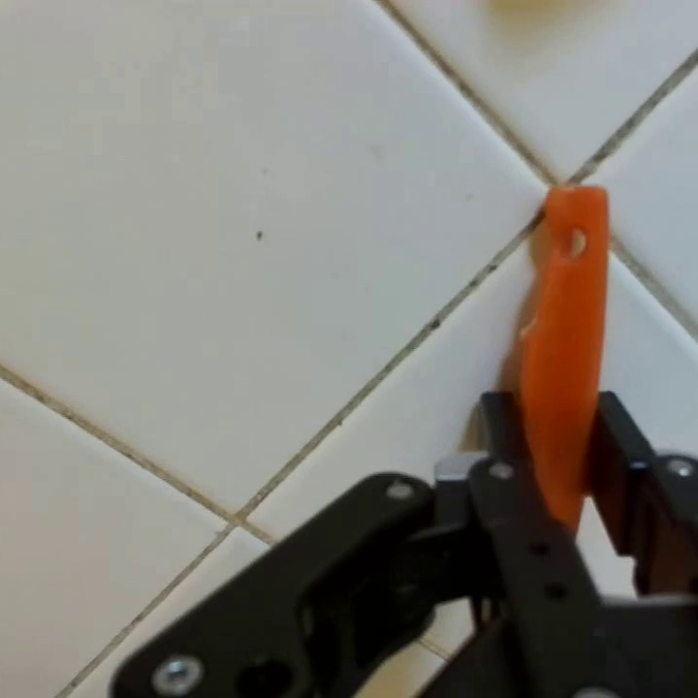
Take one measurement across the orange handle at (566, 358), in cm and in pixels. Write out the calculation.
Actual size ≈ 1.7 cm
Edges: (522, 354), (600, 362)
Size in the image = √((600 − 522)² + (362 − 354)²) = 78 px
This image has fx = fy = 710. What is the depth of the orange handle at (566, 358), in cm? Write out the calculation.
Depth = focal length × actual size ÷ size in the image = 710 × 1.7 ÷ 78 = 15.5 cm
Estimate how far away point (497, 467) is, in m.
0.128
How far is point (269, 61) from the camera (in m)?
0.136
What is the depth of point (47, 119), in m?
0.136
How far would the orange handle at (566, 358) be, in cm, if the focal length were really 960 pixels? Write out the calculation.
Depth = focal length × actual size ÷ size in the image = 960 × 1.7 ÷ 78 = 20.9 cm
